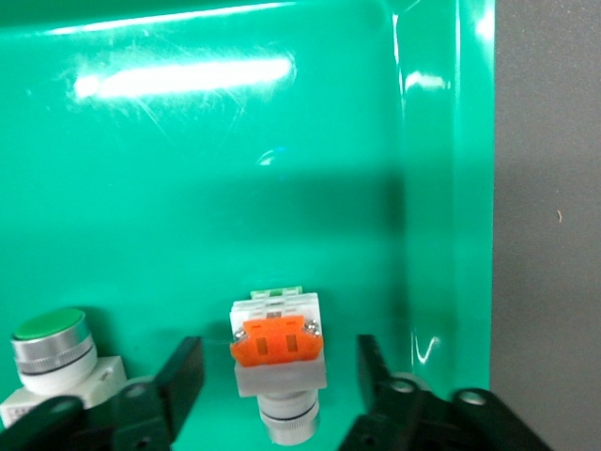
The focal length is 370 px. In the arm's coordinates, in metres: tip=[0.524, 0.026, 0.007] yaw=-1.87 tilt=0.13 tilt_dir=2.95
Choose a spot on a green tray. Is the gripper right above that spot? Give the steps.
Green tray: at (201, 154)
Going straight down, the gripper lands at: (280, 367)
Offset right in the image: about -0.030 m
Offset up in the image: about 0.094 m
Image right, in the arm's axes = (cos(yaw), sin(yaw)) = (cos(-1.87), sin(-1.87)) = (-0.295, -0.956)
Image up, in the arm's axes = (-sin(yaw), cos(yaw)) = (0.956, -0.295)
Move = offset right * image right + offset up * image up = -0.030 * (-0.295, -0.956) + 0.094 * (0.956, -0.295) = (0.099, 0.001) m
Target = tip + move = (0.524, 0.026) + (0.099, 0.001) = (0.623, 0.027) m
Distance to move = sqrt(0.099^2 + 0.001^2) = 0.099 m
Lined up (within 0.02 m)? 0.099 >= 0.02, so no
